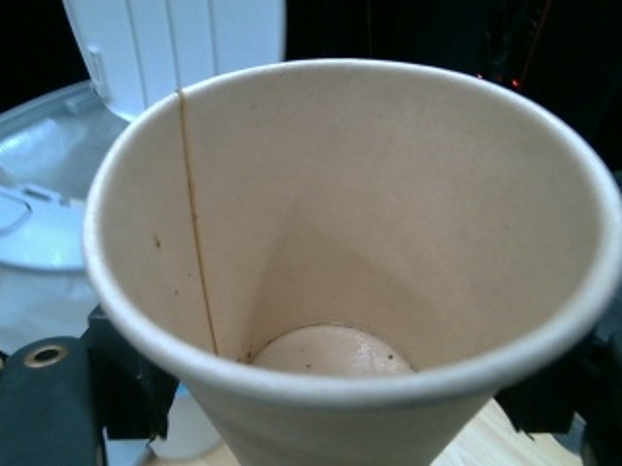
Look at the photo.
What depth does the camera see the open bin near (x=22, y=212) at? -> I'd estimate 7.4 in.
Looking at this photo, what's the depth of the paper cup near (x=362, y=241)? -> That's 5.4 in.
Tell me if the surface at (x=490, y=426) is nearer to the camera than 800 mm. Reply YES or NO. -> YES
